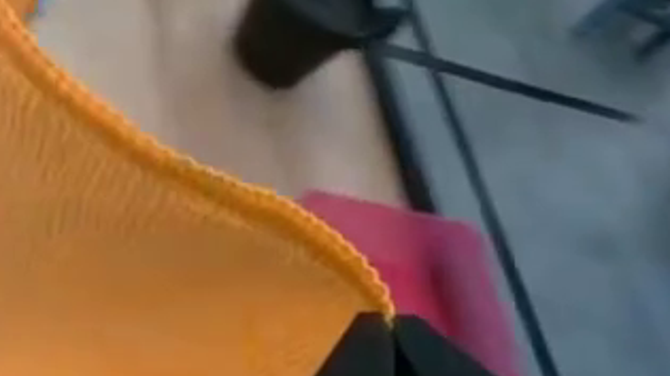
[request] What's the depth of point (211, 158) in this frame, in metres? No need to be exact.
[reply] Point (211, 158) sits about 0.55 m away.
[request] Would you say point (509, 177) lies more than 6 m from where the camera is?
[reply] nope
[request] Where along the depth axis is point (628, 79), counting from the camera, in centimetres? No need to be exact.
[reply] I'd estimate 359 cm.
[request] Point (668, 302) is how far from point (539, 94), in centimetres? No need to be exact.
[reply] Estimated: 98 cm.
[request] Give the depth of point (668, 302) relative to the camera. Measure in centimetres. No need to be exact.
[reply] The depth is 266 cm.
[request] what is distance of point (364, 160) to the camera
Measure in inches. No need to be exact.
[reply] Estimated at 26 in.
